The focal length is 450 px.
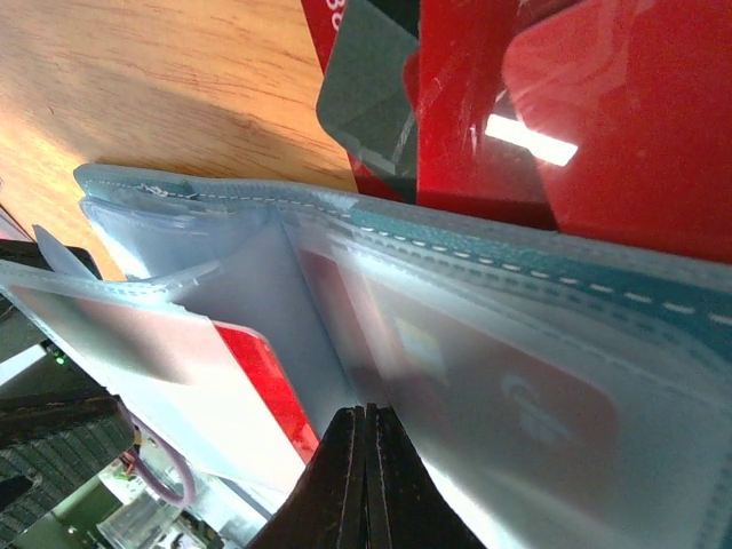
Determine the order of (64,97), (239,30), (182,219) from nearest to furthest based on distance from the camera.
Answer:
(239,30) → (182,219) → (64,97)

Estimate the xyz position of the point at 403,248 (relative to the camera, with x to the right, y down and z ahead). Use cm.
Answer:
(0.5, -0.3, 5.9)

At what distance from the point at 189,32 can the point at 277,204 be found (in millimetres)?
29

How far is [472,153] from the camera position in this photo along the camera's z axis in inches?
1.88

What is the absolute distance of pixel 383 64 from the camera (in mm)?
50

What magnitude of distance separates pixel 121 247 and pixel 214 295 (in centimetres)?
5.1

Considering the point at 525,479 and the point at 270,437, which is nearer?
the point at 525,479

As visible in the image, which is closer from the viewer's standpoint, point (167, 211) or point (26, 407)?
point (26, 407)

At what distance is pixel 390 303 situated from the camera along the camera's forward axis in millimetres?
66

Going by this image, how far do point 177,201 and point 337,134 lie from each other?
0.148 feet

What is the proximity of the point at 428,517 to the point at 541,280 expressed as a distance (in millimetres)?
32

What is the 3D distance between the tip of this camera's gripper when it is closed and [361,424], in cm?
1.6

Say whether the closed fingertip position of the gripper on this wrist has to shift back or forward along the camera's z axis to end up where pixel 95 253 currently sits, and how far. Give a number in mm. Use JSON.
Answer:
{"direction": "forward", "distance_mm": 81}

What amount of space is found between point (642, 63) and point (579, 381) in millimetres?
31

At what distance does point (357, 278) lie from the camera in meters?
0.069

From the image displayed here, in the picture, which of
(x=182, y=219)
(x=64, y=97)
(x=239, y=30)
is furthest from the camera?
(x=64, y=97)

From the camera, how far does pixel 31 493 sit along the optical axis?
74mm

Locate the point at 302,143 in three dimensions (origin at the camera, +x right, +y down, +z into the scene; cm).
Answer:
(-0.9, -1.9, 6.8)

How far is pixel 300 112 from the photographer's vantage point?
2.51 inches

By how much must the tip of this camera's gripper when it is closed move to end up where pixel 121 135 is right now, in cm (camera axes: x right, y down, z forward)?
(-5.5, -6.5, 0.6)

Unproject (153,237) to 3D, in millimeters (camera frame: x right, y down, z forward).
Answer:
(-43, -7, 93)

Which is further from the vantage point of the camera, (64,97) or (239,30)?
(64,97)

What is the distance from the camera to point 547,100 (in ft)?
0.130

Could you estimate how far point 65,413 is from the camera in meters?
0.072

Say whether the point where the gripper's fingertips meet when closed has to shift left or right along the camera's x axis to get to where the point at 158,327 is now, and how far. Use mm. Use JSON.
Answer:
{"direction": "left", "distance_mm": 34}

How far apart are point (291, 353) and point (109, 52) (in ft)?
0.218

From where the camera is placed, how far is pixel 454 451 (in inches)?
2.99
